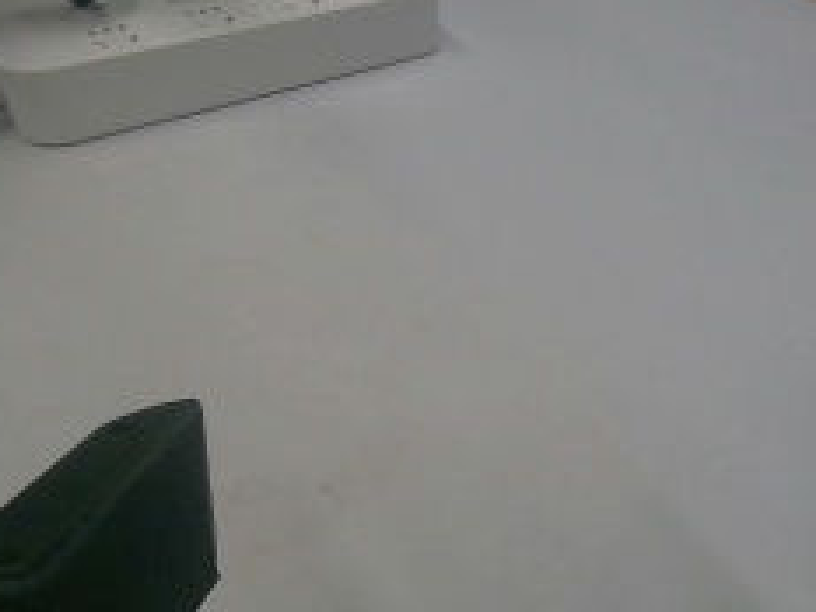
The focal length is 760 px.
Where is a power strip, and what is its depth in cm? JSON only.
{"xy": [113, 64], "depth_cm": 29.9}
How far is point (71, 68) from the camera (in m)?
0.292
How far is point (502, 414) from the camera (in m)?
0.208
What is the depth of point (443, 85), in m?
0.354
